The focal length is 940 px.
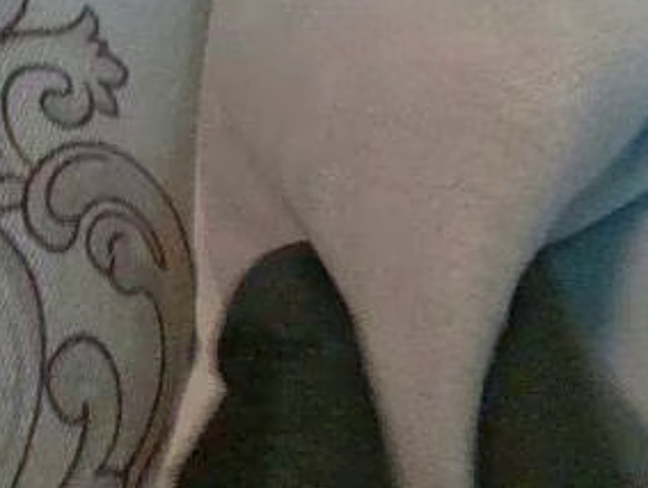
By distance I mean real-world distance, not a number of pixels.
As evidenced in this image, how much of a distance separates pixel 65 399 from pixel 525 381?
0.283ft

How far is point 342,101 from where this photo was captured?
0.087 m

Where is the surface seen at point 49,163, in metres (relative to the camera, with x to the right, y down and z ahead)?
(-0.043, -0.012, 0.147)

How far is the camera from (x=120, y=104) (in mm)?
160

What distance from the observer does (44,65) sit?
15.5 centimetres

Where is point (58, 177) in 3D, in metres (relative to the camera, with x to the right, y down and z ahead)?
(-0.041, -0.010, 0.146)

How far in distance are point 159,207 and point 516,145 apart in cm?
9.0

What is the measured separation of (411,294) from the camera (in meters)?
0.071

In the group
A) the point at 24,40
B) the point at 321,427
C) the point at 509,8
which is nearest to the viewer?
the point at 321,427

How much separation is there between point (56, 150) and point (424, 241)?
92 mm

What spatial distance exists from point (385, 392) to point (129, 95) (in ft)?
0.353

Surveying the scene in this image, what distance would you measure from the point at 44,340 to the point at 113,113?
43 millimetres

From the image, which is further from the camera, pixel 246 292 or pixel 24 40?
pixel 24 40

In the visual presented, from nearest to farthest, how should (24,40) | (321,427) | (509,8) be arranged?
1. (321,427)
2. (509,8)
3. (24,40)

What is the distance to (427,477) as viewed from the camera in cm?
6.6

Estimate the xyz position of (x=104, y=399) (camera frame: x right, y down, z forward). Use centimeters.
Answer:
(-3.2, 2.3, 13.7)

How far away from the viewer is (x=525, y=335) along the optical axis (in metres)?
0.068

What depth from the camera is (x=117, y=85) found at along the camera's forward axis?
161 mm

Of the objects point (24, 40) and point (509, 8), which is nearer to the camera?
point (509, 8)

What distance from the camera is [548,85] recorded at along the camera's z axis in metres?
0.079

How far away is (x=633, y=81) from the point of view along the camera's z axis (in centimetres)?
8.6
